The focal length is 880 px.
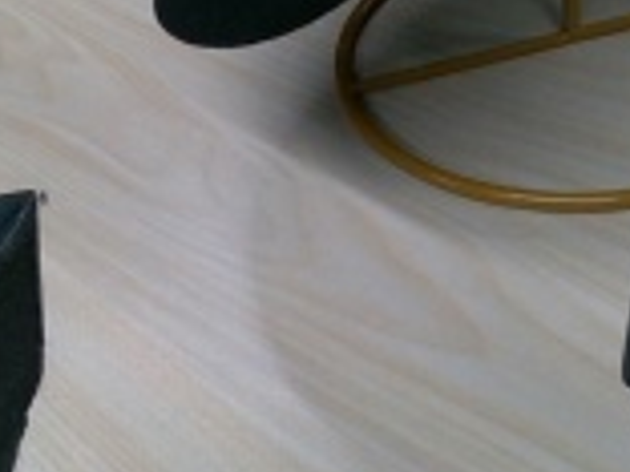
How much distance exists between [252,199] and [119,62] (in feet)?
0.347

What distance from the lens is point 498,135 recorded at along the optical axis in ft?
0.913

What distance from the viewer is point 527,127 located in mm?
279

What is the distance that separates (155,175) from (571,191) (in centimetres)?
13.3

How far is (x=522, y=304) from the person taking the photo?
9.26 inches

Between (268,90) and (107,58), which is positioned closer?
(268,90)

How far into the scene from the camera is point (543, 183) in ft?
0.861

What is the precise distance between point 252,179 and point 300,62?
2.41 inches

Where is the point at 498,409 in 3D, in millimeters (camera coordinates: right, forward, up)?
(43, 217, -41)

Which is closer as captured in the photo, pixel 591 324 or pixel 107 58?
pixel 591 324

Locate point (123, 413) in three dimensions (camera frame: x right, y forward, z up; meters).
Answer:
(-0.051, 0.234, -0.047)

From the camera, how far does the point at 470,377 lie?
22.3cm

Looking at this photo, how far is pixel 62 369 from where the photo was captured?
24.6cm

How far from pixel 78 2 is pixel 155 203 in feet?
0.480

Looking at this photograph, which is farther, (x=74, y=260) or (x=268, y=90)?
(x=268, y=90)

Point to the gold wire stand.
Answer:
(583, 62)

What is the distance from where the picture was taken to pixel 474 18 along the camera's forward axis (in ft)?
1.054

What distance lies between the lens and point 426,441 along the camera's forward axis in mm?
214
